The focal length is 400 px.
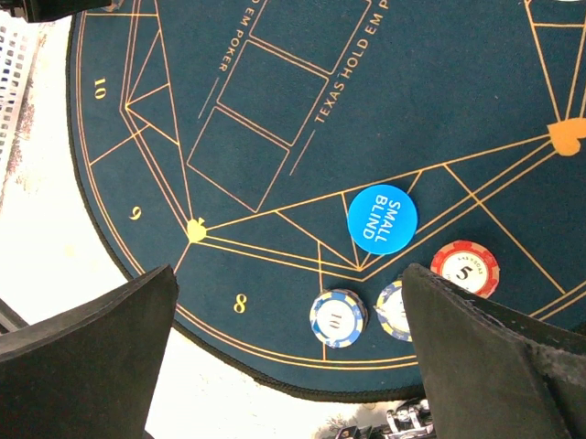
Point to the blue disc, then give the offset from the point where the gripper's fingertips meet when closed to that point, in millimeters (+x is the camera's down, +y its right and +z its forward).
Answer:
(382, 219), offset (-20, 65, 134)

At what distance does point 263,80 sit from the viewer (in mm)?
334

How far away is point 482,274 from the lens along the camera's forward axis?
244mm

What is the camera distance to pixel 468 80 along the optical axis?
0.27m

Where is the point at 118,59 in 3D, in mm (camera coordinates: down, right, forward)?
(-167, -182, 411)

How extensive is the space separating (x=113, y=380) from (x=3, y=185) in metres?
0.53

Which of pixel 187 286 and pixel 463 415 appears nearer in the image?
pixel 463 415

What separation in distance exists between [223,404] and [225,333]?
6.7cm

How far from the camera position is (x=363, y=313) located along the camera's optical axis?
0.921 feet

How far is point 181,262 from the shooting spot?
1.209 ft

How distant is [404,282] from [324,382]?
0.19 metres

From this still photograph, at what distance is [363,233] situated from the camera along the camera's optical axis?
28.9cm

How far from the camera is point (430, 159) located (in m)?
0.28

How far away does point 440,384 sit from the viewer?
4.35 inches

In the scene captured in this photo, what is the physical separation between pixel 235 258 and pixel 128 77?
0.22 metres

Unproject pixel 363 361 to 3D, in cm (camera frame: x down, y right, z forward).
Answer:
(10.6, 5.2, 29.2)

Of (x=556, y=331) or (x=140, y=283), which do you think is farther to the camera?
(x=140, y=283)

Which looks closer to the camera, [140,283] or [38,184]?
[140,283]
